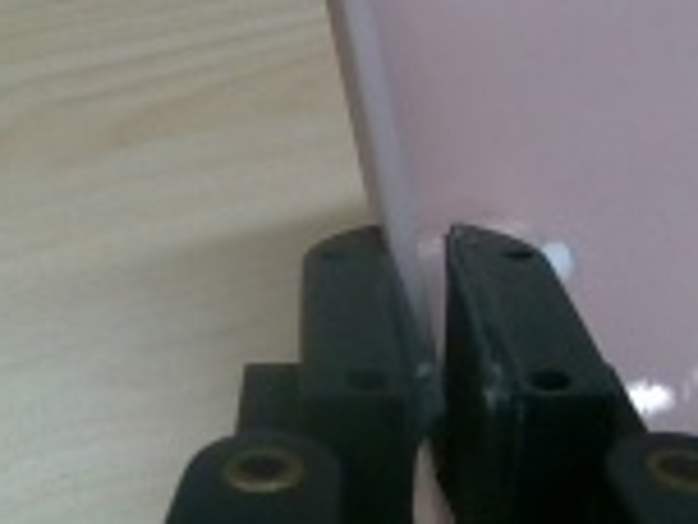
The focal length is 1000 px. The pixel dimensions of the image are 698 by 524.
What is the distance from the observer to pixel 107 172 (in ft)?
0.834

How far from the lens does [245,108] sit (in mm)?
266

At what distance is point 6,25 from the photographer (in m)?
0.260

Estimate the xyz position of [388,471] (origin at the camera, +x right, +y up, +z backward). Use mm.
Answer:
(3, -17, -83)

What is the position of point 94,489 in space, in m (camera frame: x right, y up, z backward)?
(-0.060, -0.053, -0.233)

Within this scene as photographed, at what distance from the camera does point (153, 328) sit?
0.246 metres

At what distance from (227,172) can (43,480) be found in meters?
0.089

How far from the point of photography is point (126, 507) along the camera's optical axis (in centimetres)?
23.3

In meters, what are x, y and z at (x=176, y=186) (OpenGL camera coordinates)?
(-0.045, 0.020, -0.257)

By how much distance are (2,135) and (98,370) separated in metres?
0.066

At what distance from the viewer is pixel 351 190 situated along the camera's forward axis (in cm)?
26.5

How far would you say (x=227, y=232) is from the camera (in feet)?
0.839

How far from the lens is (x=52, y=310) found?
24.3 centimetres

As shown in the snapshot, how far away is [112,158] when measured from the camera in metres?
0.256
